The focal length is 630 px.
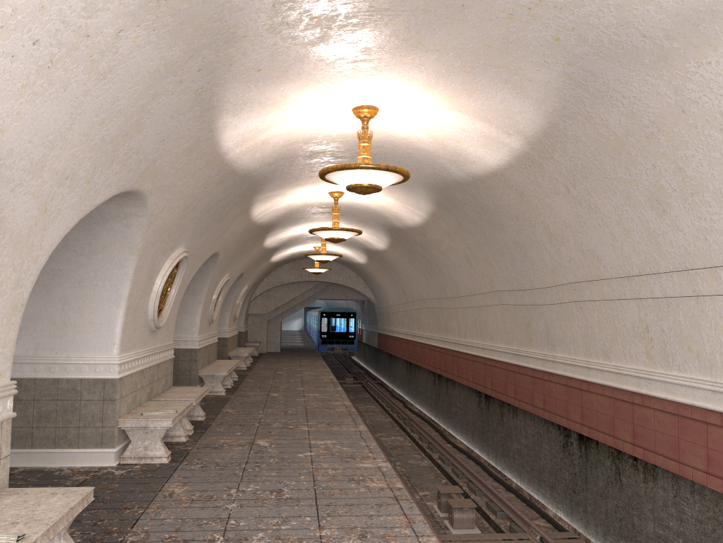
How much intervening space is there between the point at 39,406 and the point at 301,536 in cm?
380

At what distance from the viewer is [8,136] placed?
3.40 metres

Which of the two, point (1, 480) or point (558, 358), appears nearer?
point (1, 480)

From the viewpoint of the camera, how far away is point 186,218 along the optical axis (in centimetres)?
800

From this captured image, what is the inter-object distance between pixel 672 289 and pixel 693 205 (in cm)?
103

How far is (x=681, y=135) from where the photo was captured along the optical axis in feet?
15.4

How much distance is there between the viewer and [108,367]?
280 inches

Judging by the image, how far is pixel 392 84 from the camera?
618cm

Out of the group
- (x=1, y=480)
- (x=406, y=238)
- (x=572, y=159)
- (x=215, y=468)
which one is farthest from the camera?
(x=406, y=238)

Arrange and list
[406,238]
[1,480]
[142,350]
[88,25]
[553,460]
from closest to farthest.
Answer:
[88,25] → [1,480] → [142,350] → [553,460] → [406,238]

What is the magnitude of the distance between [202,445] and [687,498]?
5.62 metres

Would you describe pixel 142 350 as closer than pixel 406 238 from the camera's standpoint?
Yes

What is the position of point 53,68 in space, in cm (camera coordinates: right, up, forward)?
(-165, 109, 335)

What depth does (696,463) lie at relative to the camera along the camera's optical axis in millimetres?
5600

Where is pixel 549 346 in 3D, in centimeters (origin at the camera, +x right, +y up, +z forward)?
(265, -105, 882)

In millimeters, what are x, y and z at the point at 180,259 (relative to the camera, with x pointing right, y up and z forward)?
(-2487, 170, 8599)

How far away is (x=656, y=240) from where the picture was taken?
5765 millimetres

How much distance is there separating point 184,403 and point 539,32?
6.40 meters

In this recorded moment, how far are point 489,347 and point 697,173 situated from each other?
23.0 ft

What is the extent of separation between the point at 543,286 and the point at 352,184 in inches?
136

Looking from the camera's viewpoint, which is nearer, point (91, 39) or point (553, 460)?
point (91, 39)

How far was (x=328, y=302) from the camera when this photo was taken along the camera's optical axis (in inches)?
2276

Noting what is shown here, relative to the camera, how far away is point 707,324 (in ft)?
17.7
